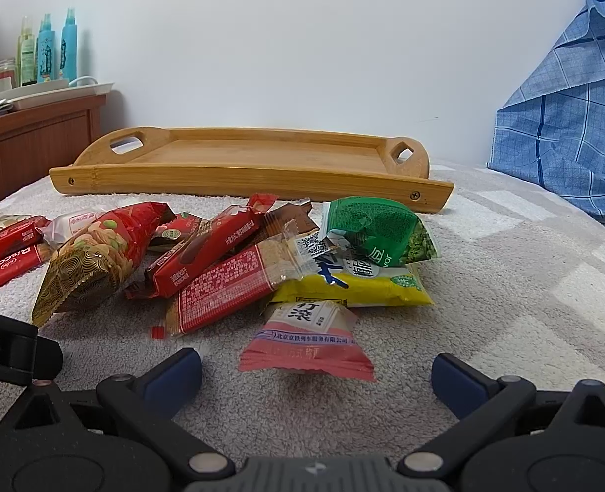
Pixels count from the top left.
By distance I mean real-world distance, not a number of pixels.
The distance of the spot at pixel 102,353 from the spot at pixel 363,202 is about 150 mm.
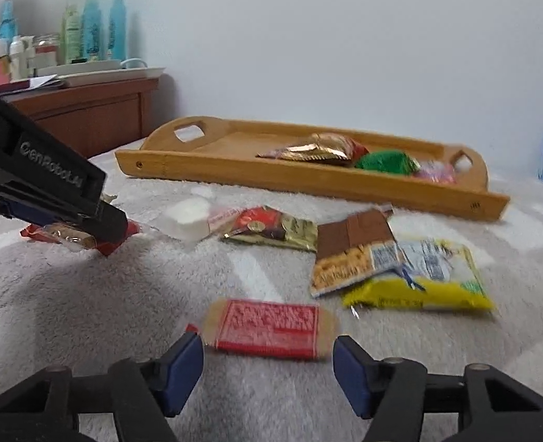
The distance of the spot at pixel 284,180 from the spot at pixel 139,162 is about 149 mm.
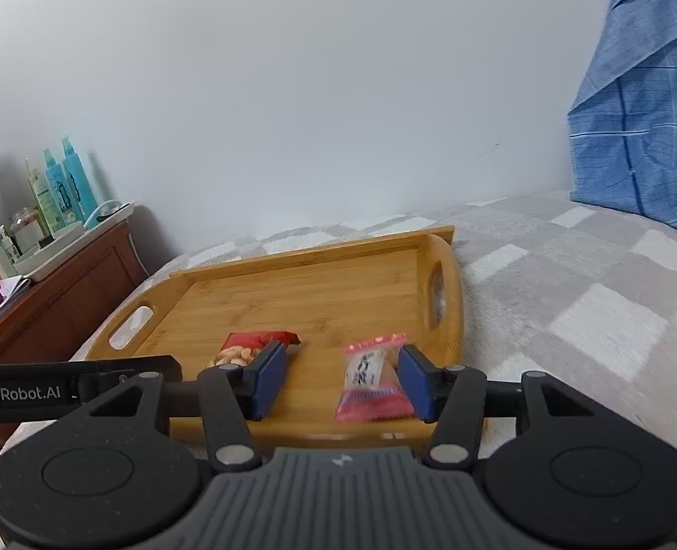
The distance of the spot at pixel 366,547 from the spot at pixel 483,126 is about 577 mm.
